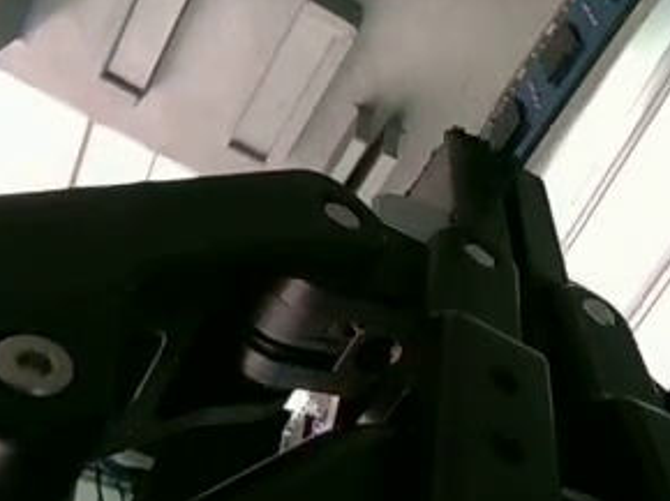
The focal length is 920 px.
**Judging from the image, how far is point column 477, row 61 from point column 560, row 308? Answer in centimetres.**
About 17.0 cm.

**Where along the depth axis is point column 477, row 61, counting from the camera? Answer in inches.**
It's 11.1 in away.

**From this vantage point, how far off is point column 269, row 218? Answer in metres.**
About 0.110 m from the camera.

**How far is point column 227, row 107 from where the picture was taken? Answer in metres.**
It's 0.297 m away.

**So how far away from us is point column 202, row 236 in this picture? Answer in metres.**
Approximately 0.101 m.

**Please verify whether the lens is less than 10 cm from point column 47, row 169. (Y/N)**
N

